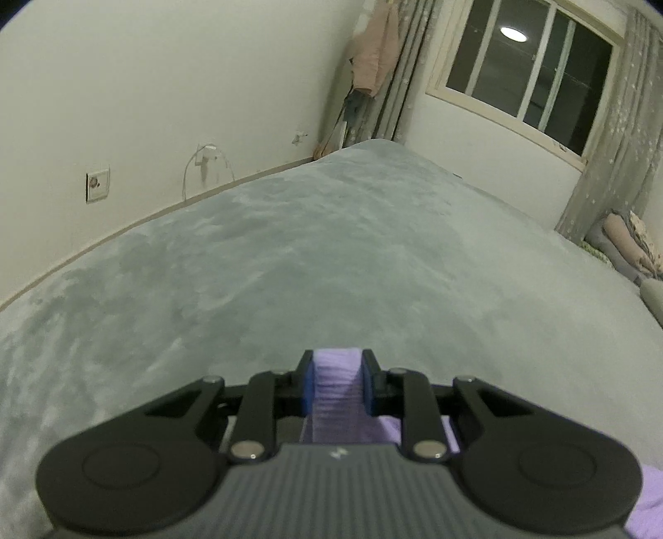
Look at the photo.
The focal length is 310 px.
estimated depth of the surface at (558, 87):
1.58 metres
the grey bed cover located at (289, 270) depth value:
0.29 metres
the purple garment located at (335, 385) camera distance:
0.13 metres
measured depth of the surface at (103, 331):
0.16 metres
